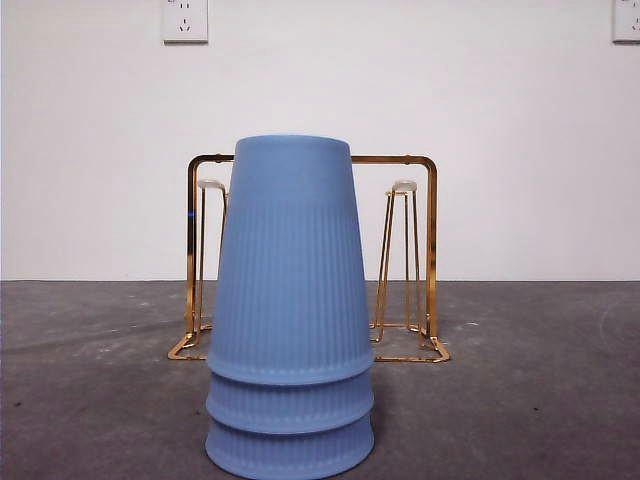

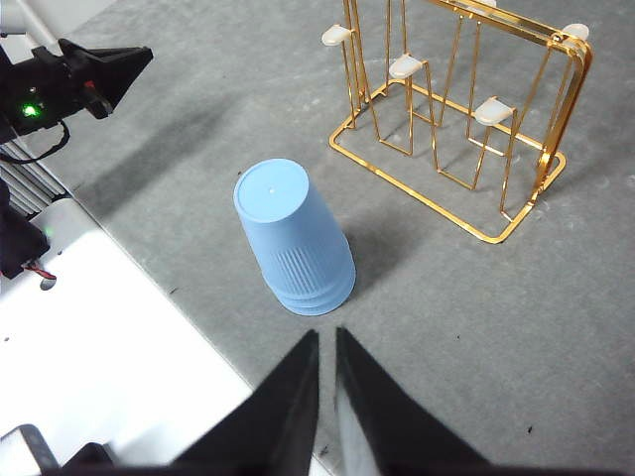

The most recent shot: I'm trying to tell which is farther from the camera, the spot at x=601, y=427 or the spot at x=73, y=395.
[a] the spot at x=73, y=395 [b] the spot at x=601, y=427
a

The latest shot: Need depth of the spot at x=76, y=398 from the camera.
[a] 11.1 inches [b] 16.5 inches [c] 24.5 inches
b

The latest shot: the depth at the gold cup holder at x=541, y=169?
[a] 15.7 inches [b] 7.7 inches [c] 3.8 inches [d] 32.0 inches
a

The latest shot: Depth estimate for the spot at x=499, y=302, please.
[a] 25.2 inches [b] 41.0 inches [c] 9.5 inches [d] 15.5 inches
d

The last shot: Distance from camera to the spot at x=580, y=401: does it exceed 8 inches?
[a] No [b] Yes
b

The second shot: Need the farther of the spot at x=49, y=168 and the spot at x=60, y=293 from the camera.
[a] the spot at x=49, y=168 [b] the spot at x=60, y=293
a

